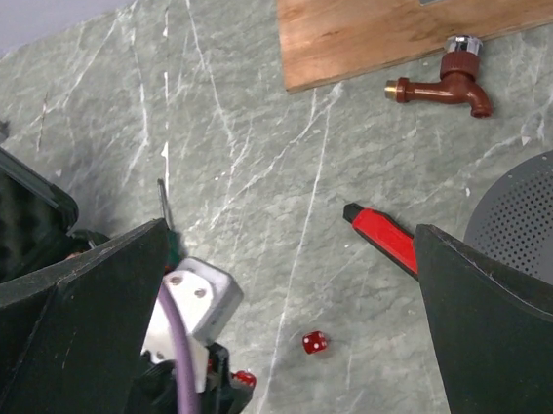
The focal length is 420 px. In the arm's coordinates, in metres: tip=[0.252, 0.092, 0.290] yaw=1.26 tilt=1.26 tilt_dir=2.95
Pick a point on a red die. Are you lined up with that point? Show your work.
Red die: pixel (316, 341)
Spot straight below the gripper: (404, 299)
Offset right in the image ≈ -0.080 m
Offset up in the image ≈ -0.037 m
Image right, in the arm's axes = (cos(yaw), sin(yaw)) = (cos(1.26), sin(1.26)) = (0.306, 0.952)
Image up, in the arm's axes = (-sin(yaw), cos(yaw)) = (-0.952, 0.306)
Move = offset right × image right + offset up × image up = -0.080 × (0.306, 0.952) + (-0.037) × (-0.952, 0.306) = (0.011, -0.087) m
Goal = tip + move = (0.252, 0.092) + (0.011, -0.087) = (0.263, 0.005) m
Distance to move = √(0.011² + (-0.087)²) = 0.088 m
Lined up (within 0.02 m)? 0.088 ≥ 0.02, so no
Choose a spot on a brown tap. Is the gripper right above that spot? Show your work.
Brown tap: pixel (456, 90)
Spot straight below the gripper: (404, 299)
Offset right in the image ≈ 0.072 m
Offset up in the image ≈ 0.198 m
Image right, in the arm's axes = (cos(yaw), sin(yaw)) = (cos(1.26), sin(1.26)) = (0.306, 0.952)
Image up, in the arm's axes = (-sin(yaw), cos(yaw)) = (-0.952, 0.306)
Move = offset right × image right + offset up × image up = 0.072 × (0.306, 0.952) + 0.198 × (-0.952, 0.306) = (-0.166, 0.129) m
Goal = tip + move = (0.252, 0.092) + (-0.166, 0.129) = (0.086, 0.221) m
Distance to move = √((-0.166)² + 0.129²) = 0.210 m
Lined up (within 0.02 m)? 0.210 ≥ 0.02, so no
